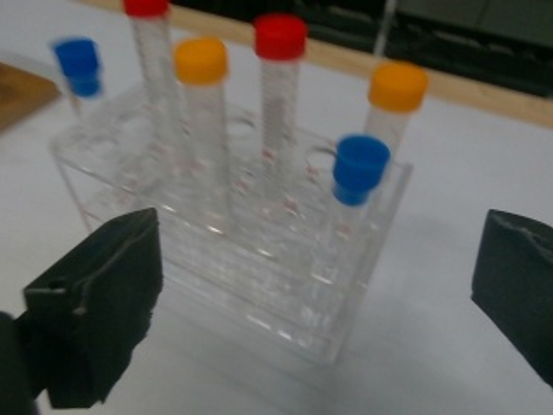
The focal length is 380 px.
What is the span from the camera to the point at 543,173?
29.1 centimetres

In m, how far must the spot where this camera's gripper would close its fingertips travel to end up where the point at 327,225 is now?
0.044

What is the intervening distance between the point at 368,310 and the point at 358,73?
302 mm

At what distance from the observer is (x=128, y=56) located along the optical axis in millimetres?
379

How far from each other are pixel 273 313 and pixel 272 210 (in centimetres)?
7.0

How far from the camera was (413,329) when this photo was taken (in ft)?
0.655

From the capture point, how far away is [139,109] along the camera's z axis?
0.198 m

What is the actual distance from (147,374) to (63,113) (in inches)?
9.27

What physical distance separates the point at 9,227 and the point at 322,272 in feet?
0.665

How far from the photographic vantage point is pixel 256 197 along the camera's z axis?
163 mm

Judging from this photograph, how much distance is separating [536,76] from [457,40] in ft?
1.389

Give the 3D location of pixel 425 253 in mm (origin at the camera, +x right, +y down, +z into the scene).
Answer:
(94, 29, 234)

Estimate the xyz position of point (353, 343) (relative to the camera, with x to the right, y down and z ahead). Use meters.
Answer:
(0.040, 0.070, 0.193)

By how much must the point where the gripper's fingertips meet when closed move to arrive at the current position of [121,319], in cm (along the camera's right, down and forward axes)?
(-3.9, 1.5, -4.1)

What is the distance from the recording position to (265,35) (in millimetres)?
142

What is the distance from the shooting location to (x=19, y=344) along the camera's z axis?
5.6 cm

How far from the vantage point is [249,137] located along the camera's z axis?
189mm

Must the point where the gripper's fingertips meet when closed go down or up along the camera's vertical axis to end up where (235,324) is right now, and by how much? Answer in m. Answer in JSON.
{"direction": "down", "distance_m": 0.055}

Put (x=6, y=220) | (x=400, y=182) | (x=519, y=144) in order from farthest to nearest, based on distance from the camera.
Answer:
(x=519, y=144) → (x=6, y=220) → (x=400, y=182)

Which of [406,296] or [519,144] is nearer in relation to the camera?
[406,296]

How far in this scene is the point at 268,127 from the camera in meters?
0.175

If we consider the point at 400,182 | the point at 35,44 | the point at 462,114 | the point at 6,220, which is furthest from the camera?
the point at 35,44

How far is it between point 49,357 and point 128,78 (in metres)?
0.339

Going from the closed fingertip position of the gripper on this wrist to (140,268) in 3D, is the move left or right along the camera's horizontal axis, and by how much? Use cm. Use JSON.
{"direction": "left", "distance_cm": 3.8}

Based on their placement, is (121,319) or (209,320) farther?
(209,320)

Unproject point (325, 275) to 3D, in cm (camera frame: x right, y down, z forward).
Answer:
(1.8, 2.5, 13.7)
